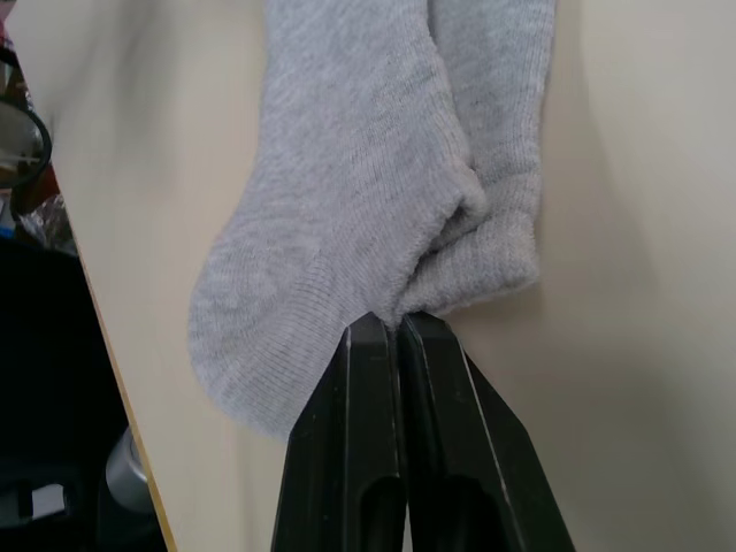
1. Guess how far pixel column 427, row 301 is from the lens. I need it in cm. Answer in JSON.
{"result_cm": 8.9}
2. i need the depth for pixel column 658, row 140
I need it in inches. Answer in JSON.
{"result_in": 3.8}
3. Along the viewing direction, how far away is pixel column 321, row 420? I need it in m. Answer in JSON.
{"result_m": 0.065}
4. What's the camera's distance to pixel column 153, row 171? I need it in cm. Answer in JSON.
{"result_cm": 24.3}
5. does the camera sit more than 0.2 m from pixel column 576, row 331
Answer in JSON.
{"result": false}
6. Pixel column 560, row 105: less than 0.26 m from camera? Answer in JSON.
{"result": true}
